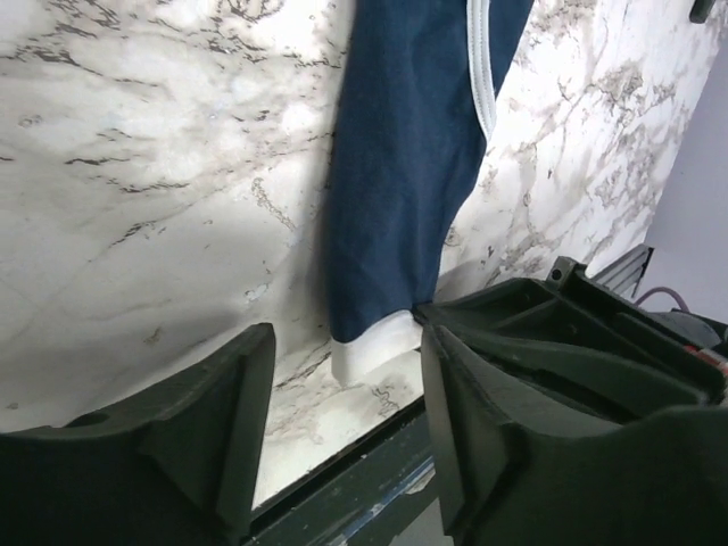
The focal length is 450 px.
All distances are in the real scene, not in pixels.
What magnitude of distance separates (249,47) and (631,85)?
374mm

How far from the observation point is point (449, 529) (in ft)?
0.34

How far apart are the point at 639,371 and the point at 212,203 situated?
18.0 cm

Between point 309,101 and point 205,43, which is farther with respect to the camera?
point 309,101

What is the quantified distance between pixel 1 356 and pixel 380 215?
0.12 metres

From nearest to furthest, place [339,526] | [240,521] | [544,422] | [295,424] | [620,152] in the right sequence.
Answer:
[544,422]
[240,521]
[295,424]
[339,526]
[620,152]

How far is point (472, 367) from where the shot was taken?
3.97 inches

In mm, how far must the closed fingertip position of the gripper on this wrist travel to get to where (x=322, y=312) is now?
42

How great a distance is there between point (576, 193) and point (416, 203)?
256mm

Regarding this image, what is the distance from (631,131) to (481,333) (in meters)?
0.34

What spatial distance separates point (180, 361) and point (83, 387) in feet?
0.09

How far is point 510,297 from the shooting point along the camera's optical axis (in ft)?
0.78

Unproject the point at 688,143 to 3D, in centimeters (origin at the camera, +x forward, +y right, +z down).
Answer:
(63.5, 46.2, -19.4)

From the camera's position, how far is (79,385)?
0.12 m

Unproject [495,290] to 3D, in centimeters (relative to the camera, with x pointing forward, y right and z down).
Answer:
(23.4, 6.7, 0.6)

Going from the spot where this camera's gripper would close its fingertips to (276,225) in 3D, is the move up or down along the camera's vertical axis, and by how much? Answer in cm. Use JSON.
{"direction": "up", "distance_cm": 3.7}

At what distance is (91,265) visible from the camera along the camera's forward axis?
0.376 ft

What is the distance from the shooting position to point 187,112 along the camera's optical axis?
118mm

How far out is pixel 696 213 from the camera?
0.66m

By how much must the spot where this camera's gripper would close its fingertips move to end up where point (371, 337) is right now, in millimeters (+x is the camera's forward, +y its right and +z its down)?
(36, 8, 5)

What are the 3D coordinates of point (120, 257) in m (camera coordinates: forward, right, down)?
(0.119, -0.067, -0.006)

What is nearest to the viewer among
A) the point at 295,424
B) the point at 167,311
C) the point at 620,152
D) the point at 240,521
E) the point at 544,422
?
the point at 544,422

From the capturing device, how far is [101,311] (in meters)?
0.12

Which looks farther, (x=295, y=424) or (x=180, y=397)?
(x=295, y=424)

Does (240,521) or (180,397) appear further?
(240,521)

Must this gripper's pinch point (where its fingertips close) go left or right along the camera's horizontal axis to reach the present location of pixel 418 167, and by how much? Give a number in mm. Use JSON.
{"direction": "right", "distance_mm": 25}

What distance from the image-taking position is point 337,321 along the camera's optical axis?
171mm
